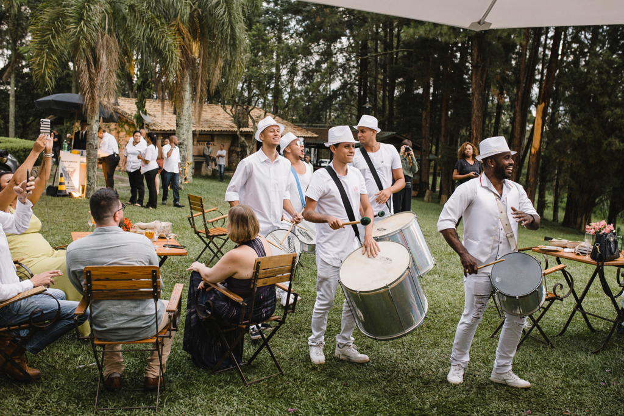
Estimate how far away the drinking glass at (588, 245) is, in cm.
530.1
